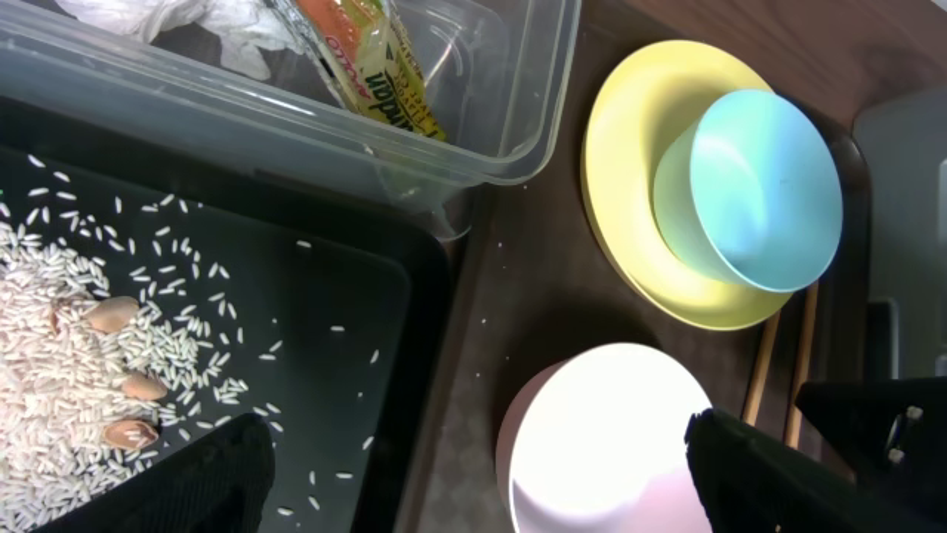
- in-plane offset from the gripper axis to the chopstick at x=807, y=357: right 0.23 metres, down 0.13 metres
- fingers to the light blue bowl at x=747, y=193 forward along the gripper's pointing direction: 0.24 metres
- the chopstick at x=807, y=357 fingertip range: 0.33 metres
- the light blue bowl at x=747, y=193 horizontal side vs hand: right
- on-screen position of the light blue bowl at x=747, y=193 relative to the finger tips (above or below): above
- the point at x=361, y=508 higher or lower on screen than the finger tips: lower
